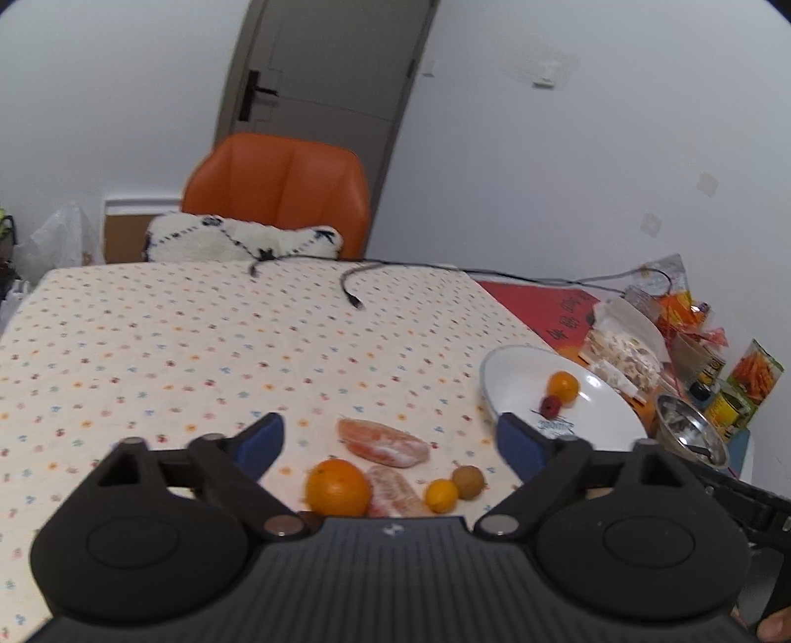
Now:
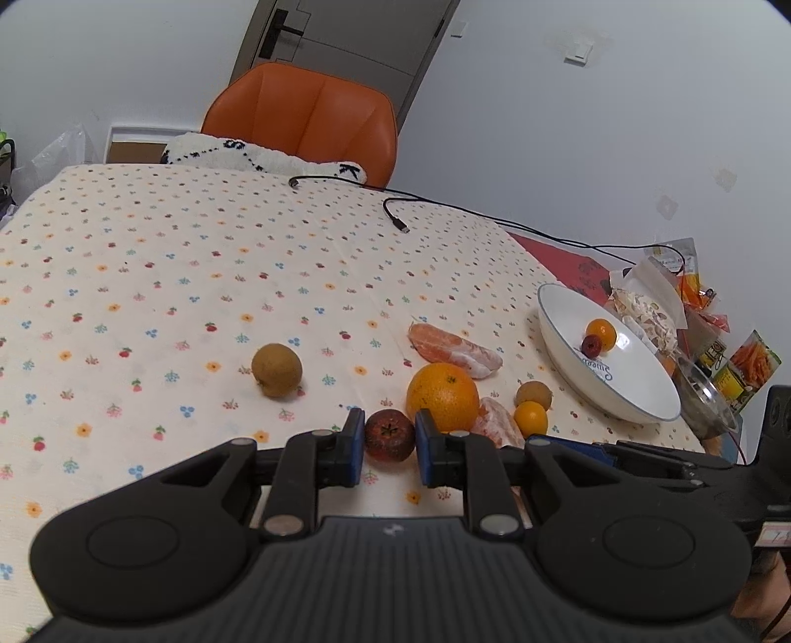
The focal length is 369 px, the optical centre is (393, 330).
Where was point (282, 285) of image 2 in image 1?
[225, 391]
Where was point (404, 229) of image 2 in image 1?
[359, 305]
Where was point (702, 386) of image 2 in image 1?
[692, 419]
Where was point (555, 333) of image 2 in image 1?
[491, 410]
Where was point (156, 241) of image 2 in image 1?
[121, 354]
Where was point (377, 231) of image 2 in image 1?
[329, 314]
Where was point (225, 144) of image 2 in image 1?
[204, 222]
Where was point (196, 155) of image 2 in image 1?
[176, 235]
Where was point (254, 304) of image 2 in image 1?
[199, 413]
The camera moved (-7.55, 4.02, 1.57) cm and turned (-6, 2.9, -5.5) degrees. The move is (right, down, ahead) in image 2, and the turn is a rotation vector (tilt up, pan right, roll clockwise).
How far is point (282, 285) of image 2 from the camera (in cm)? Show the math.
In image 1: (225, 391)
Lens distortion: too large to triangulate
Depth: about 26.3 cm
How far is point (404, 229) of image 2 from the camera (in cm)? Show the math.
In image 1: (359, 305)
Lens distortion: small
With the camera's turn undone = (359, 305) rotated by (6, -2.9, 5.5) degrees = (344, 261)
Disparity in x = 344 - 404 = -60 px
Pixels from centre = 344 - 393 = -49 px
Depth = (focal length * move right - pixels from centre * move ahead) / disparity = (369 * (-7.55) - (-49) * 1.57) / (-60) = (-2785.95 - (-76.93)) / (-60) = -2709.02 / (-60) = 45.2 cm
